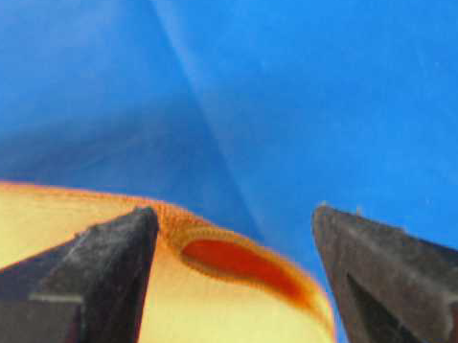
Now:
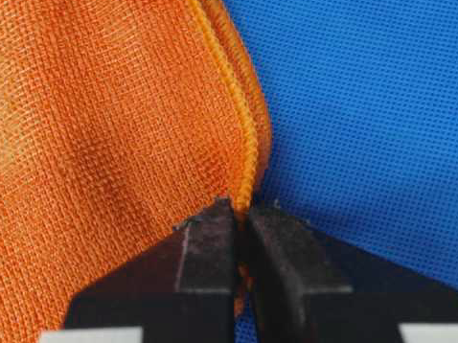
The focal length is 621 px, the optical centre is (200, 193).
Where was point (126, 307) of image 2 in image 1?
on the gripper
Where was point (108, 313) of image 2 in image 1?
on the gripper
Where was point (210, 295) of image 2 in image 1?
on the gripper
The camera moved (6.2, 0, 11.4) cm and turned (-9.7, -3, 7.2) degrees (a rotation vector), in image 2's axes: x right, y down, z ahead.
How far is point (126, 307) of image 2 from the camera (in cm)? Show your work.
In image 1: it moves with the camera, so can't triangulate
Estimated depth ≈ 8.2 cm
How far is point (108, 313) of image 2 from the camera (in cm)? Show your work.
In image 1: it moves with the camera, so can't triangulate
Estimated depth ≈ 8.1 cm
